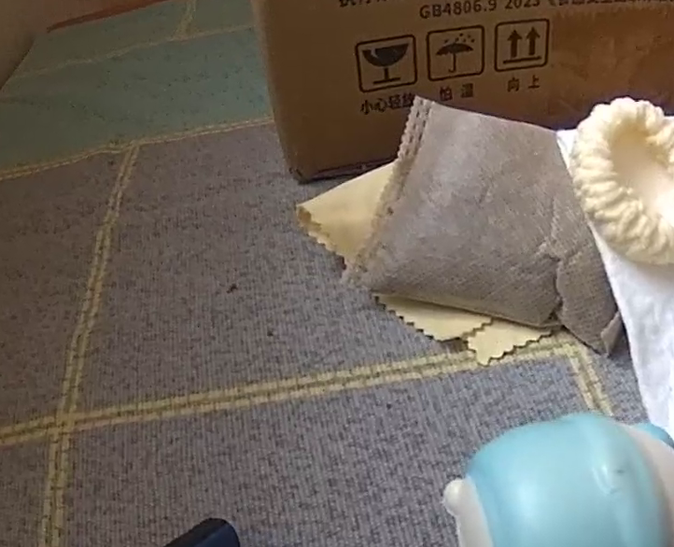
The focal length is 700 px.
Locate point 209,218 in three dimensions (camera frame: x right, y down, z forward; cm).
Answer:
(-4.6, -2.0, 24.6)

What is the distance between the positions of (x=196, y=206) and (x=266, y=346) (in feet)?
0.253

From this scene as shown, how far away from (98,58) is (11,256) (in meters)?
0.188

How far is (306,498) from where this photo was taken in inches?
6.23

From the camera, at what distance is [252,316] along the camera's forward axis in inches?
8.19

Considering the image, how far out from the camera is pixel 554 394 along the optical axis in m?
0.171

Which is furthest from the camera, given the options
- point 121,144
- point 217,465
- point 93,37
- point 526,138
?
point 93,37

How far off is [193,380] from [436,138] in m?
0.099

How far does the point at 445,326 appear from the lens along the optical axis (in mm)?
191

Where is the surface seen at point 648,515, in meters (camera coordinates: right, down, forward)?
(0.050, 0.039, 0.101)

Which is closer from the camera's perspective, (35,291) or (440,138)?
(440,138)

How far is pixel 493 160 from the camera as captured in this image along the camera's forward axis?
0.191 metres

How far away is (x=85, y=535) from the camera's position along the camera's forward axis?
6.26 inches

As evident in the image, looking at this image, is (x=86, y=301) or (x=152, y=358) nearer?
(x=152, y=358)

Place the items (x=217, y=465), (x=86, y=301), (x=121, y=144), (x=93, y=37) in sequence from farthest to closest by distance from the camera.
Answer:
(x=93, y=37) → (x=121, y=144) → (x=86, y=301) → (x=217, y=465)

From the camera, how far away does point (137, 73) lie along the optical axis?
0.363 metres

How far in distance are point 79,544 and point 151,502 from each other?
0.073 ft

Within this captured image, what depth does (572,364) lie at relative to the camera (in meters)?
0.177

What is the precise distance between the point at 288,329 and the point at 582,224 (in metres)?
0.088

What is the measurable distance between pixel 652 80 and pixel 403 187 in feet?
0.387

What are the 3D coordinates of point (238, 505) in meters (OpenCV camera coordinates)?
(-0.025, 0.055, 0.160)

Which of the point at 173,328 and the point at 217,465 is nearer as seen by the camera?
the point at 217,465

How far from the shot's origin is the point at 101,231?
253mm
